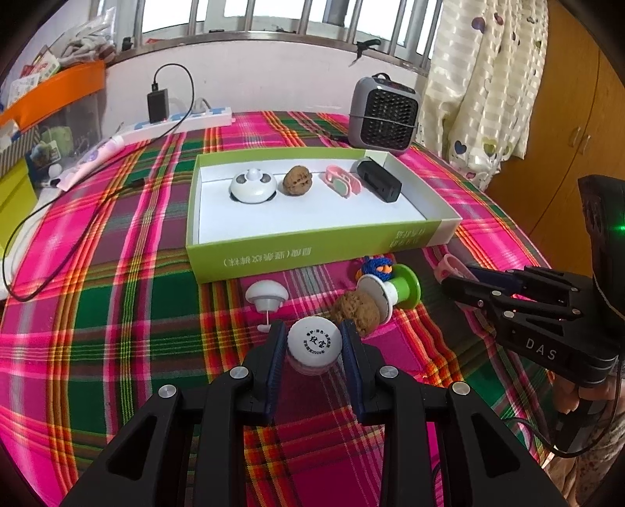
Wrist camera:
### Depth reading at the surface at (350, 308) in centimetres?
13.5 cm

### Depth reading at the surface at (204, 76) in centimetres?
40.2 cm

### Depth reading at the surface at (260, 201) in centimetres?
22.0 cm

